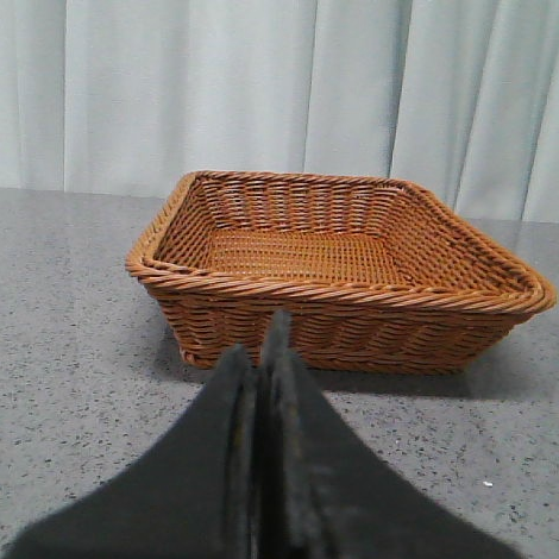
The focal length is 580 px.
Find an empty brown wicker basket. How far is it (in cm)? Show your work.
Location: (347, 309)
Edge pixels: (126, 267), (546, 279)
Span in the image = √((546 - 126)² + (279 - 267)²) = 420 px
Physical span ≈ 23.9 cm
Distance from the camera = focal length · physical span / span in the image = 580 · 23.9 / 420 = 33.0 cm
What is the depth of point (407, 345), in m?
0.330
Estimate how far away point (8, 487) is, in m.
0.243
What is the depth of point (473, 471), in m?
0.272
